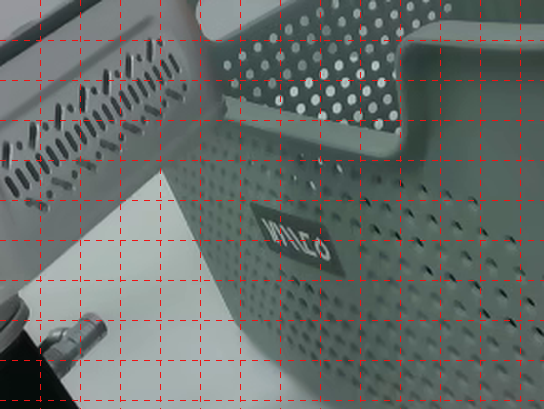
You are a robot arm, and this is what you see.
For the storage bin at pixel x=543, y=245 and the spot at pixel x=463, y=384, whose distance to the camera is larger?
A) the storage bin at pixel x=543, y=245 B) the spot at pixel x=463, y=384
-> B
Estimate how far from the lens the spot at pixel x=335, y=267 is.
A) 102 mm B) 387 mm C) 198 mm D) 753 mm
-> B
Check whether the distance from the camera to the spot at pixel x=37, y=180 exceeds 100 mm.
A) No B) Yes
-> B
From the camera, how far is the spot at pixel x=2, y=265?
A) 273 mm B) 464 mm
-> A
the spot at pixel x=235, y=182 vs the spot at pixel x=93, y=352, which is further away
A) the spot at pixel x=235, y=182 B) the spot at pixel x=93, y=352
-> B
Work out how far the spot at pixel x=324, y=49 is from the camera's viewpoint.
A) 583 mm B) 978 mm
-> A
